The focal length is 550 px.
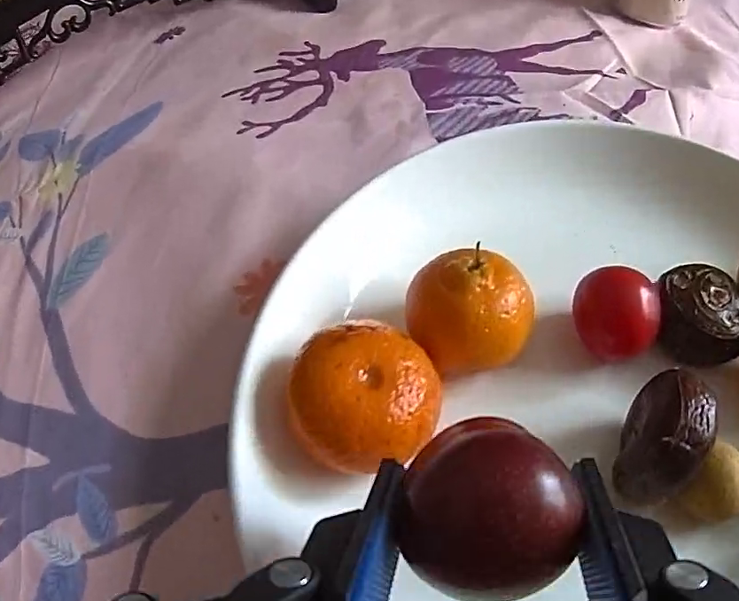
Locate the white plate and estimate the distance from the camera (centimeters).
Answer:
[575, 168], 21.1 centimeters

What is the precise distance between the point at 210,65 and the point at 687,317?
0.320 m

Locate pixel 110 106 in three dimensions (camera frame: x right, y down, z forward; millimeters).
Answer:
(-179, -128, 321)

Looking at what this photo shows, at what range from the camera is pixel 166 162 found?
26.9 cm

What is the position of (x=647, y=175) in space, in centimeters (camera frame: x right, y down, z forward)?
(11.6, -5.5, 20.7)

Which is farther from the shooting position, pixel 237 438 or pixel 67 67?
pixel 67 67

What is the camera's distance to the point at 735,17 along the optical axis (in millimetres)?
346

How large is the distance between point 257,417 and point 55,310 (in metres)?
0.141

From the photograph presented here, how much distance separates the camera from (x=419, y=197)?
0.201m

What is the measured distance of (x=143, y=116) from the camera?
0.303 m

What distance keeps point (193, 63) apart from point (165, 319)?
21.5cm

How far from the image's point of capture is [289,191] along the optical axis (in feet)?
0.793

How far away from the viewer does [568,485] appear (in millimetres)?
94

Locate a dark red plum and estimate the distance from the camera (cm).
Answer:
[490, 524], 8.7 cm

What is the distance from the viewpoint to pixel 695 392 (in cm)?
12.9

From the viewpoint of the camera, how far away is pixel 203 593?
0.153m

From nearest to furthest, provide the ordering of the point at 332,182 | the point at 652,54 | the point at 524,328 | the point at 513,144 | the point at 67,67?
the point at 524,328 < the point at 513,144 < the point at 332,182 < the point at 652,54 < the point at 67,67

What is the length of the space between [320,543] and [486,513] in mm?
30

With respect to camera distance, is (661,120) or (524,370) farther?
(661,120)
